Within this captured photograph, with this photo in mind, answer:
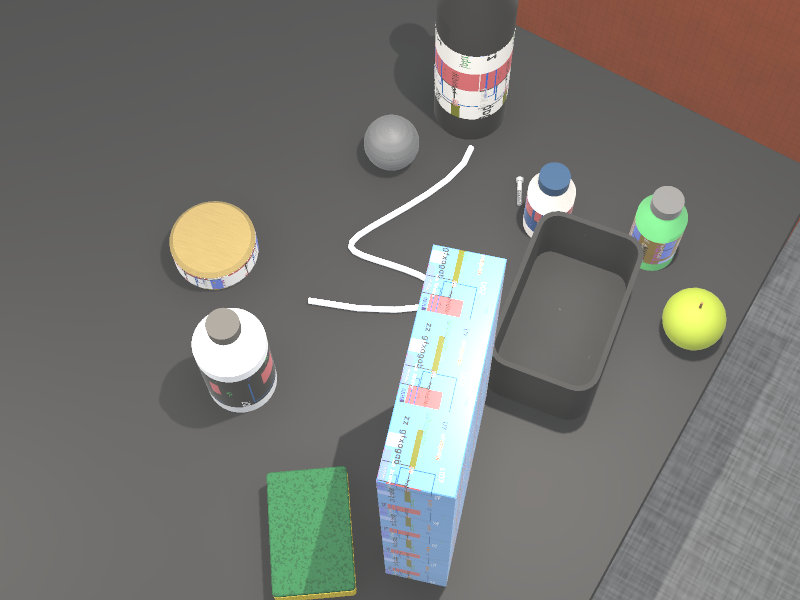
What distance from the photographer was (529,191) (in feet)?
4.052

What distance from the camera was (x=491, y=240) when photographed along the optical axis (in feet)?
4.233

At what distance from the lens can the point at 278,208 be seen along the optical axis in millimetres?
1308

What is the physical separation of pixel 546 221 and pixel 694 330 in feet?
0.565

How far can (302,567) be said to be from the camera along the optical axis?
1.129 metres

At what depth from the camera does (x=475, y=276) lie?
0.938m

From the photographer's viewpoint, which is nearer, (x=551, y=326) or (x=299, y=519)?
(x=299, y=519)

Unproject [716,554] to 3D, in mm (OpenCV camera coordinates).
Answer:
(451, 363, 1820)

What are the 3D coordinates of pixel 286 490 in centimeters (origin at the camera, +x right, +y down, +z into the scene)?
(-10.3, 17.3, 115.8)

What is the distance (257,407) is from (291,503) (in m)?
0.111

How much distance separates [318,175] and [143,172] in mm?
182

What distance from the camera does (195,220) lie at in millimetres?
1264

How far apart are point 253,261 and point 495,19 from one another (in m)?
0.336

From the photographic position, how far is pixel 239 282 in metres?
1.274

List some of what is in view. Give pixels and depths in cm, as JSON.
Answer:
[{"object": "sponge", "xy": [310, 534], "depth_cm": 114.1}, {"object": "box", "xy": [438, 413], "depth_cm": 89.6}]

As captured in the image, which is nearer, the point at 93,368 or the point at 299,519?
the point at 299,519

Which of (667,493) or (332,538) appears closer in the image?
(332,538)

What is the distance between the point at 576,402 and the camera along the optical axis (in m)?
1.168
